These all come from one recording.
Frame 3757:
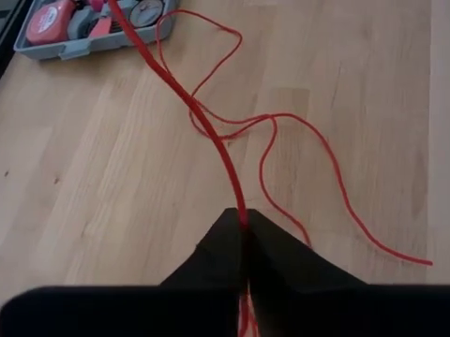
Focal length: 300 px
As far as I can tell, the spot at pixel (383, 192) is 21.2 cm from the camera.
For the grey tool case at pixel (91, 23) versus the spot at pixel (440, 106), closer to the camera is the spot at pixel (440, 106).
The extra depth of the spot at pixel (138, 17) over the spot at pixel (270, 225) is 23.5 cm.
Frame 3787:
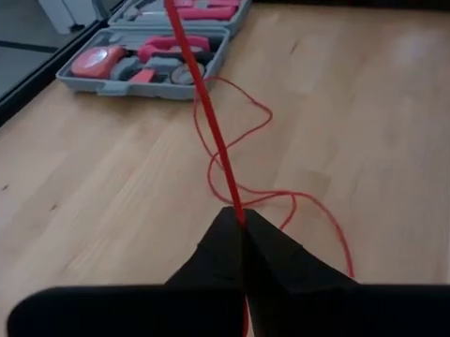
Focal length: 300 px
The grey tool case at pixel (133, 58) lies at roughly 38.6 cm from the camera.
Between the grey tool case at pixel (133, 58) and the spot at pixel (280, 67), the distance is 18.6 cm.
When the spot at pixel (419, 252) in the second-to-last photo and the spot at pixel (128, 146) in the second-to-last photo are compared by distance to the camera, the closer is the spot at pixel (419, 252) in the second-to-last photo.
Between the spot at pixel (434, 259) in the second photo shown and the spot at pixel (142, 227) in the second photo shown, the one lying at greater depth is the spot at pixel (142, 227) in the second photo shown.
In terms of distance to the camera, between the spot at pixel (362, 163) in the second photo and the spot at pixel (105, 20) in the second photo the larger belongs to the spot at pixel (105, 20) in the second photo.
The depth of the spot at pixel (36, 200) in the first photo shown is 29.0 cm.
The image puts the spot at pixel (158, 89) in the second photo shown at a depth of 33.6 cm.
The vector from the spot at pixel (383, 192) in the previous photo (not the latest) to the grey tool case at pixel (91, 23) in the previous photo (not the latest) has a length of 35.4 cm.
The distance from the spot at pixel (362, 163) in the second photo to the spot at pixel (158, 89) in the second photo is 22.2 cm.
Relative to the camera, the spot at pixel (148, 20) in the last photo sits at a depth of 44.3 cm.
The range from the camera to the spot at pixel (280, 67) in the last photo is 36.3 cm.
